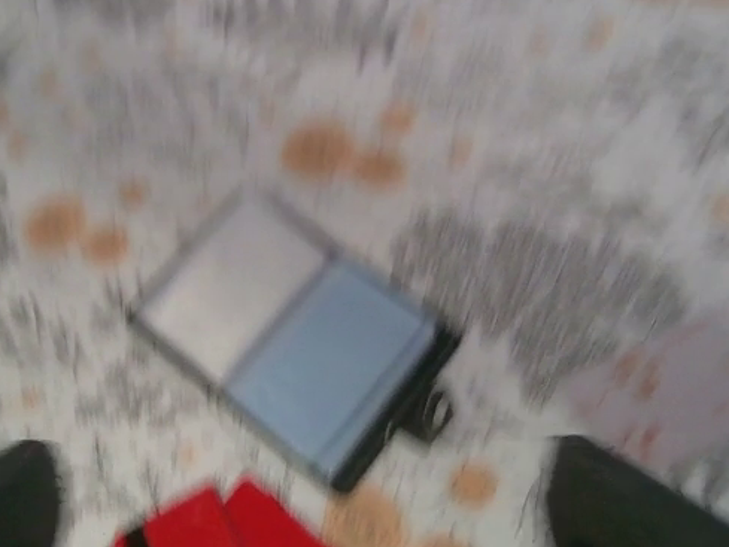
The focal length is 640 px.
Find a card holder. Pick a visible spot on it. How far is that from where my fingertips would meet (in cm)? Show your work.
Where the fingertips would meet: pixel (309, 474), depth ≈ 9.5 cm
Card holder: pixel (286, 327), depth ≈ 36.3 cm
Forward = object depth − fingertip depth = 36.3 − 9.5 = 26.8 cm
Right of the fingertips ≈ -0.7 cm
Down from the fingertips ≈ 1.1 cm
Total distance = √(forward² + right² + down²) = √(26.8² + (-0.7)² + 1.1²) = 26.8 cm
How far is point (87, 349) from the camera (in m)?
0.375
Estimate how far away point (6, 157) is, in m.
0.463
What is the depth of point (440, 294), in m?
0.361
